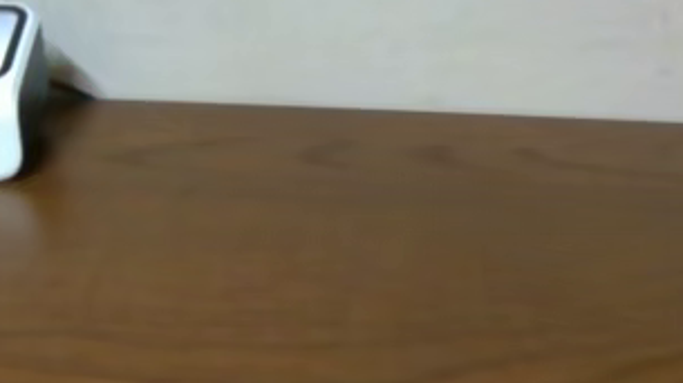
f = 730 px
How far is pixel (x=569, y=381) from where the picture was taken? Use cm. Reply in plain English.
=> It's 34.3 cm away.
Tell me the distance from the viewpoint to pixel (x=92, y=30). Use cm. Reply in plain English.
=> About 57.7 cm.
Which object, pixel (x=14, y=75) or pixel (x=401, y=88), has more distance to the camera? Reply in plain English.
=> Farther: pixel (x=401, y=88)
